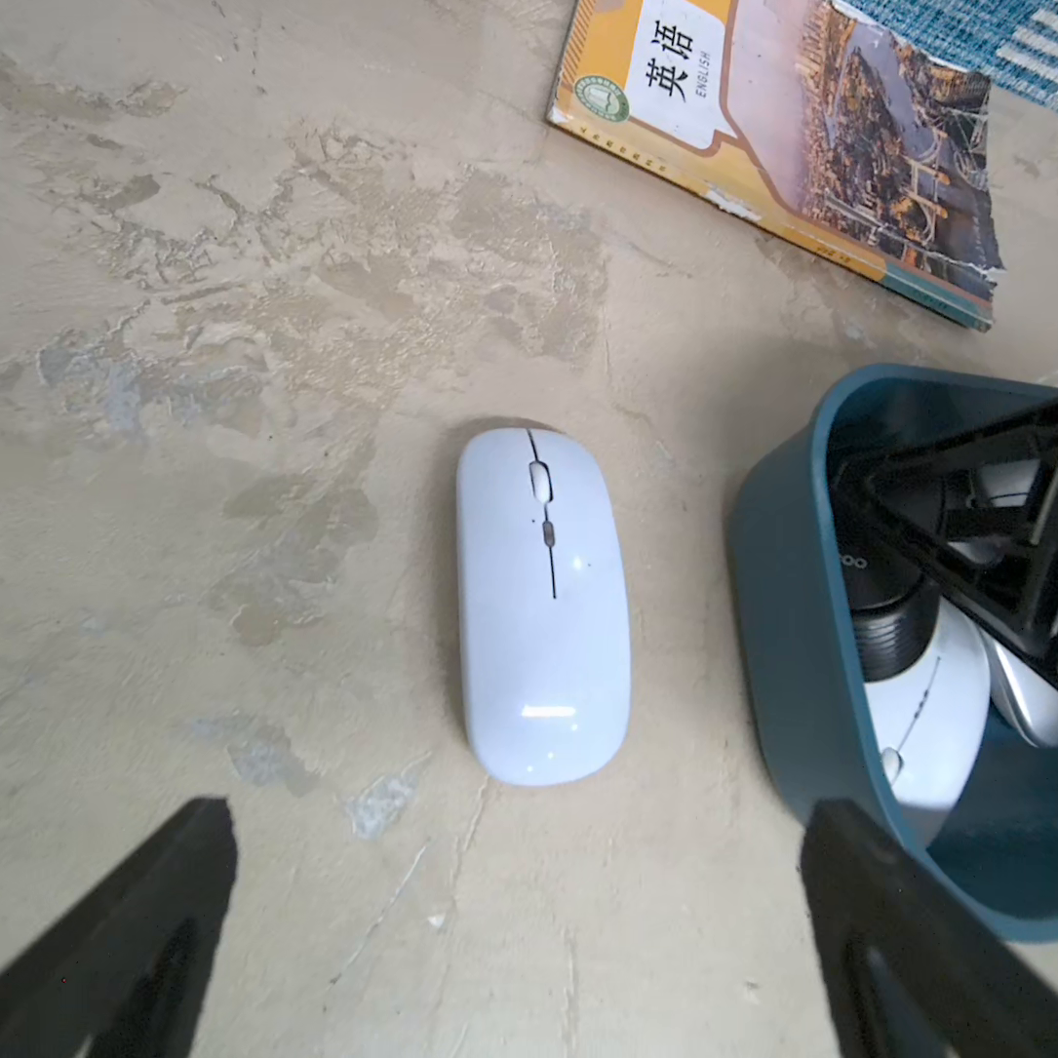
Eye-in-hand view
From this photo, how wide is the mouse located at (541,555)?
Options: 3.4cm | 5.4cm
5.4cm

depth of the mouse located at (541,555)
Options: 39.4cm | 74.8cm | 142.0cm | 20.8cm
20.8cm

